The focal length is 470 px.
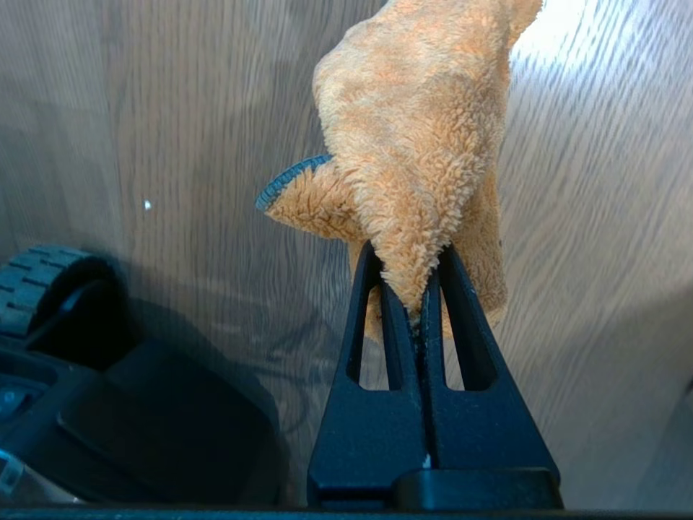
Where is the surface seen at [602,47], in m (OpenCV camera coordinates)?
(0.197, -0.164, 0.345)

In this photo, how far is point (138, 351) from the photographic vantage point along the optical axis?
46.9cm

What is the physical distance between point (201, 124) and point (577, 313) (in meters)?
0.404

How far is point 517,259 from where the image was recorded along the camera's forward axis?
1.426 feet

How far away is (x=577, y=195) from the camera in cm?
39.9

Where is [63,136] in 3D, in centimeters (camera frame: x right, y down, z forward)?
(-27.3, -11.9, 45.2)

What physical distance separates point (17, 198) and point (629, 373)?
0.673 meters

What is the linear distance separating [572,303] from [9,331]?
1.678 feet

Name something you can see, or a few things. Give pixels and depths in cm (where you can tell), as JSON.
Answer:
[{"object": "cloth", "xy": [418, 144]}, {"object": "ribbed black wheel", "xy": [28, 285], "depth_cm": 41.4}]

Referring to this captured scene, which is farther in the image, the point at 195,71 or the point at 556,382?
the point at 556,382

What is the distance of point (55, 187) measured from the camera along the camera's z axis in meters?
0.480

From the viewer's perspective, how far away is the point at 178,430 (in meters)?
0.422

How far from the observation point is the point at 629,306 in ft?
1.441

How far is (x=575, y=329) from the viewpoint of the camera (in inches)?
18.12

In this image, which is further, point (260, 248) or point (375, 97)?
point (260, 248)

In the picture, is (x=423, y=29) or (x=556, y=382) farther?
(x=556, y=382)

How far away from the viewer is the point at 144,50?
402 mm

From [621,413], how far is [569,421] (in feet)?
0.183
